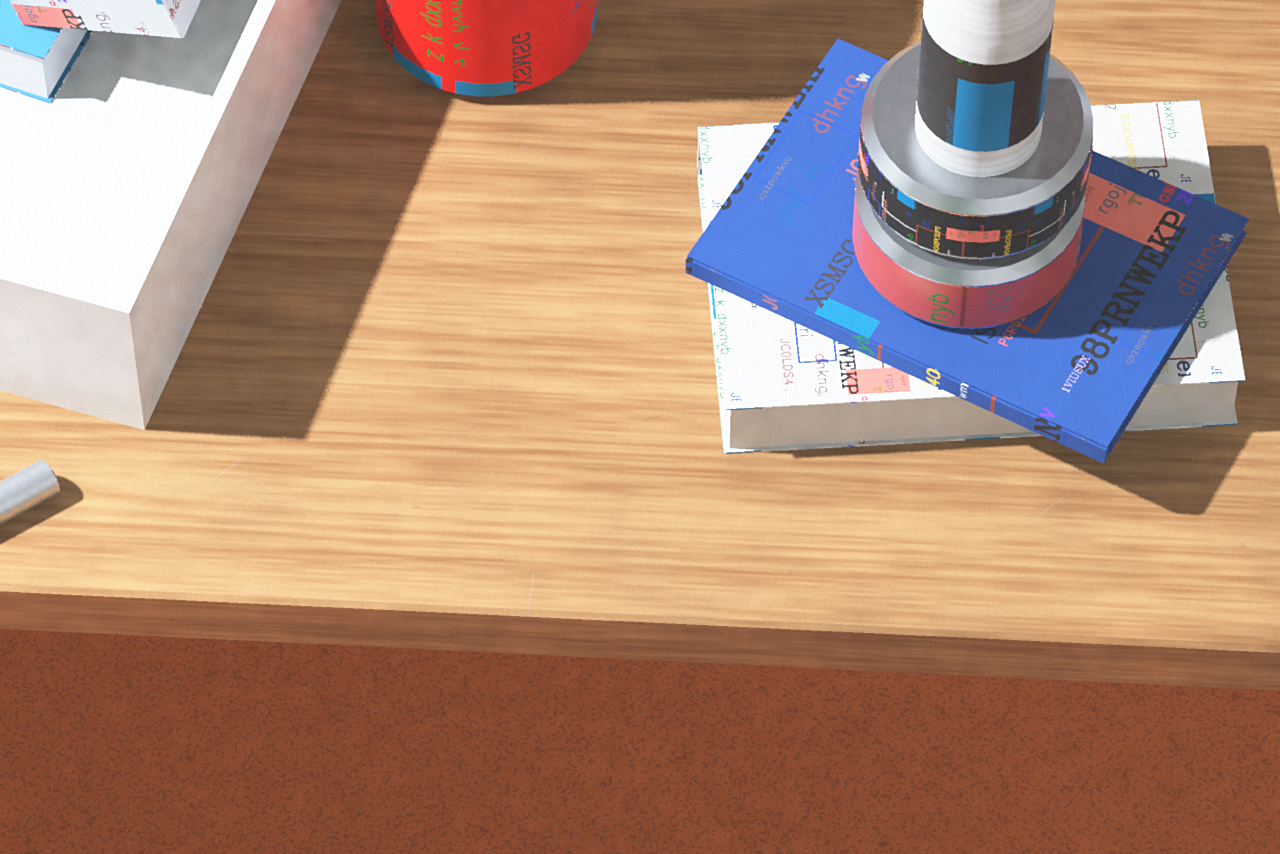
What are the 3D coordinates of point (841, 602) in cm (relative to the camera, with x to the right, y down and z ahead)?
(7.4, 6.4, 192.9)

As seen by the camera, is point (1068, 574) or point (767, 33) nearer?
point (1068, 574)

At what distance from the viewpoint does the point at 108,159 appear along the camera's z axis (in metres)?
2.04

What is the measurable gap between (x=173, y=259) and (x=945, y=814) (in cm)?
76.8

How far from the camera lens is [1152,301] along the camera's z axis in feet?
6.42

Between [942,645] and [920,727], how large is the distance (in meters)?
0.70

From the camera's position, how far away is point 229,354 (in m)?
1.99

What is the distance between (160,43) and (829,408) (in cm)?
32.1

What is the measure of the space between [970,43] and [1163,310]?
0.17 meters

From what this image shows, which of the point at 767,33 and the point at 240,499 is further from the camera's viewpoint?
the point at 767,33

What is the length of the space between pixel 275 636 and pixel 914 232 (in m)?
0.28

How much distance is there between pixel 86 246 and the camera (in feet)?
6.61

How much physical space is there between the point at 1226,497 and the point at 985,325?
4.37 inches

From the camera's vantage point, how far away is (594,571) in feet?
6.35

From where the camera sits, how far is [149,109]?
6.736 ft

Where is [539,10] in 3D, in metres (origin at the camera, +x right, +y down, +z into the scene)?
(-0.039, -0.160, 2.019)

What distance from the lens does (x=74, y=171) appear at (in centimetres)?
203.6

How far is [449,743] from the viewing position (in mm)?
2620

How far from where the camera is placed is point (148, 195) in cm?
203.0

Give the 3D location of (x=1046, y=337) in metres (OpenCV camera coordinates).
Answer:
(0.150, -0.033, 1.948)
